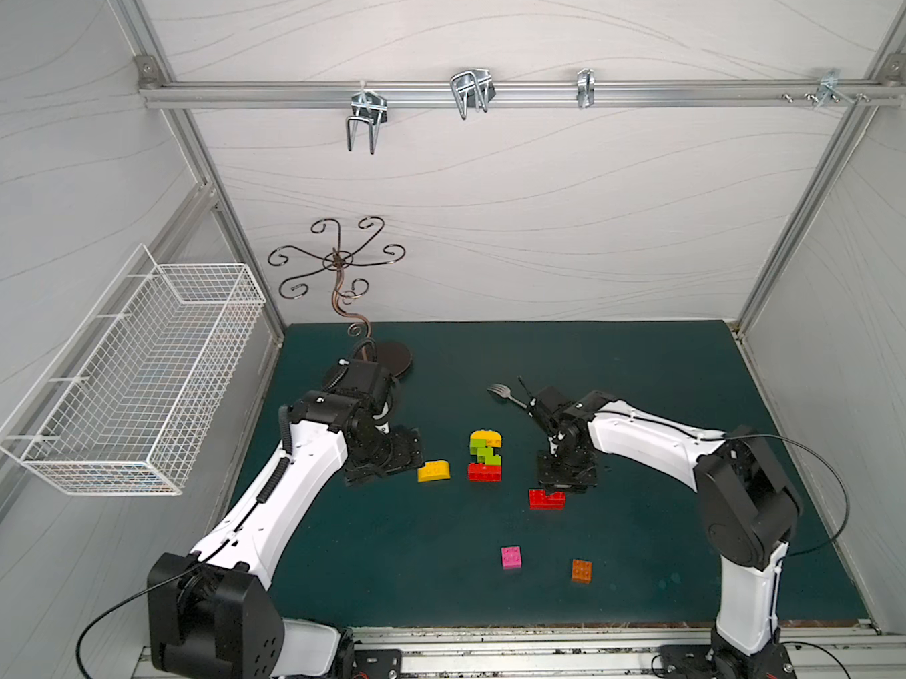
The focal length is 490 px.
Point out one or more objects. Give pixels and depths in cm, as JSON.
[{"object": "orange brick", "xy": [581, 569], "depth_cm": 84.1}, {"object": "small red brick", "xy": [479, 472], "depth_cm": 95.9}, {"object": "brown metal hook stand", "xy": [395, 359], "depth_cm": 114.1}, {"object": "aluminium base rail", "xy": [838, 665], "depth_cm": 68.8}, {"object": "silver metal spoon", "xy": [503, 391], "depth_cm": 110.2}, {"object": "pink brick", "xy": [512, 557], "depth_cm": 85.7}]
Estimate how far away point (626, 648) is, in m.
0.786
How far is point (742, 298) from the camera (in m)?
1.214
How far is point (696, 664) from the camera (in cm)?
76.3
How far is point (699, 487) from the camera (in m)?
0.518
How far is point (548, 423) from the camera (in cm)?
76.4
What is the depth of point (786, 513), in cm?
52.8
